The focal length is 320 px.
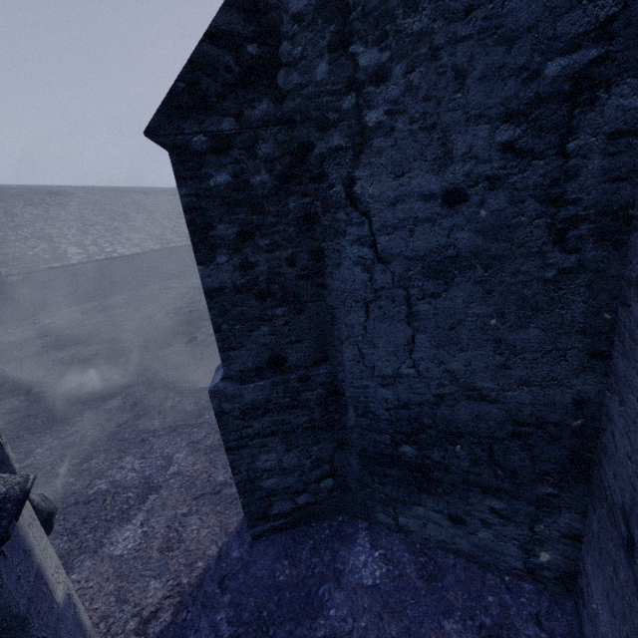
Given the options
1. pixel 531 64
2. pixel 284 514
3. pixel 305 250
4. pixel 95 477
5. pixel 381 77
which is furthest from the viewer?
pixel 95 477

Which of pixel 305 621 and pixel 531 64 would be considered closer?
pixel 531 64

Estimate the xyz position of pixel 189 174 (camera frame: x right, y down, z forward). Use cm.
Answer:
(-118, -132, 291)

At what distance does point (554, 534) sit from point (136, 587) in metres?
4.66

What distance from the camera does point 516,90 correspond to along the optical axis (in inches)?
85.3

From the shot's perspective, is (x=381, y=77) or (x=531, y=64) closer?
(x=531, y=64)

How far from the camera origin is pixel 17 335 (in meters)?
16.6

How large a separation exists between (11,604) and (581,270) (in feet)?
14.3

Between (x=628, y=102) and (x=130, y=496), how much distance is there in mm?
7264

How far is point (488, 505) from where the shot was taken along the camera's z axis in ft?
10.8

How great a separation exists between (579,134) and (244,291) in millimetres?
2892

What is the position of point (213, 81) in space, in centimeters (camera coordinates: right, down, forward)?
(-90, -202, 271)

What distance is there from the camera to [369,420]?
368 centimetres

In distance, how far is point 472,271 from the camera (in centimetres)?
266

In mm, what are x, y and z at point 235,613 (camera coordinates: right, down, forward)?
(-897, 3174, 3438)

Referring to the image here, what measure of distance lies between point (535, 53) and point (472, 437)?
307cm

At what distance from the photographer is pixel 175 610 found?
354 cm

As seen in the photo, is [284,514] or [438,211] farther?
[284,514]

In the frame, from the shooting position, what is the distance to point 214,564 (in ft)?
13.0

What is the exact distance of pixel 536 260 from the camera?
7.93ft

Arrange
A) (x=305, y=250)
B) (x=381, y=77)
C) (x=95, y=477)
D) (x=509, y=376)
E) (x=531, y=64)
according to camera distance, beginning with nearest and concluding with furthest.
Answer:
(x=531, y=64)
(x=381, y=77)
(x=509, y=376)
(x=305, y=250)
(x=95, y=477)

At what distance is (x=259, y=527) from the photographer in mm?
4156

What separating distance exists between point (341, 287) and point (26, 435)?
8.60m
